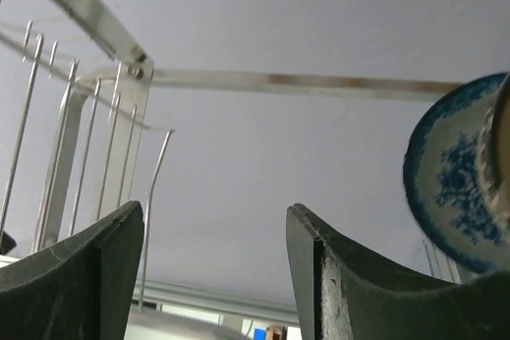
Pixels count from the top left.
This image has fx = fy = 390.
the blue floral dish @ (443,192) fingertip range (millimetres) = 176
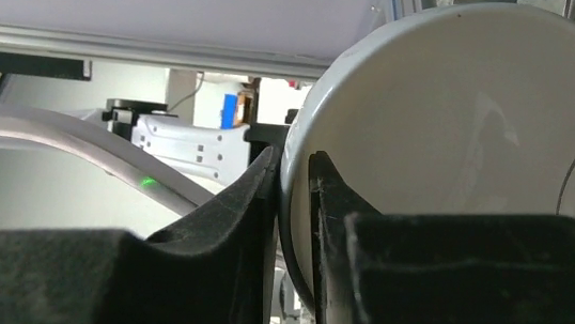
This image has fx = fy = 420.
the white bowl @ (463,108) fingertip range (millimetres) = 62
